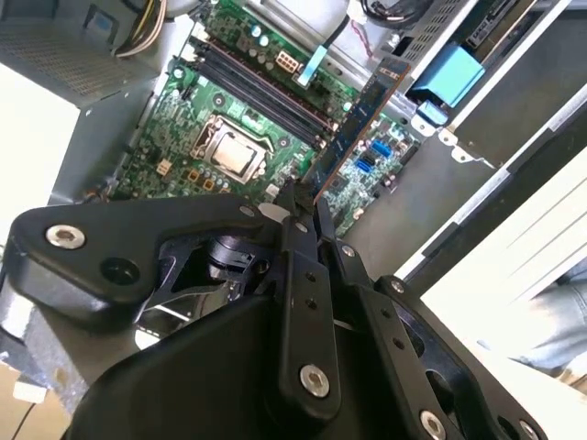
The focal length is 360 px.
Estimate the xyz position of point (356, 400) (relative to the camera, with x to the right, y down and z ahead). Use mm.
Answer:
(12, 35, 70)

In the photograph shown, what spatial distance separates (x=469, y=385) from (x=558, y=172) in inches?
7.63

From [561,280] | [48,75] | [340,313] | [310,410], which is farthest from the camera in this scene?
[561,280]

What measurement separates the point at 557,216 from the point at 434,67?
355 mm

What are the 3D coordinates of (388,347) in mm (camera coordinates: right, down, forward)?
(21, 27, 77)

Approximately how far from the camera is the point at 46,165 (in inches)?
9.21

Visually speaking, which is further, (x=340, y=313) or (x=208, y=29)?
(x=208, y=29)

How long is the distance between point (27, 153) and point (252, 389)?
0.798 feet

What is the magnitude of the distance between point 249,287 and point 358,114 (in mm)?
83

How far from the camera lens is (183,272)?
0.101 metres

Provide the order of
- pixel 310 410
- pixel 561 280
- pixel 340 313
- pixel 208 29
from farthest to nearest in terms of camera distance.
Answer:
pixel 561 280, pixel 208 29, pixel 340 313, pixel 310 410

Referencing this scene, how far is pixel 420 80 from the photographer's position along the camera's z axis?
0.219 metres

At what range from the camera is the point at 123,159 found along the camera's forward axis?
38.6 cm

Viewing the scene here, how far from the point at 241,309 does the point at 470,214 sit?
0.209m

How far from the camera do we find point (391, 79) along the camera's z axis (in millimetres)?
135

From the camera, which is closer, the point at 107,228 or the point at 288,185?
the point at 107,228

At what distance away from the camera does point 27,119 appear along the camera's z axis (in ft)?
0.720

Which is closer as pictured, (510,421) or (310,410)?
(310,410)

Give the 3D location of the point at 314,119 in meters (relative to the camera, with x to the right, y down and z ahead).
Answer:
(0.021, -0.098, 0.355)

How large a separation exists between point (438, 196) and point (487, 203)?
7.3 cm

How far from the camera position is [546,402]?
2.601 feet

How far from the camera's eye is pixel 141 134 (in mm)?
371

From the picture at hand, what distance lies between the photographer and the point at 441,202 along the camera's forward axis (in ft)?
0.989
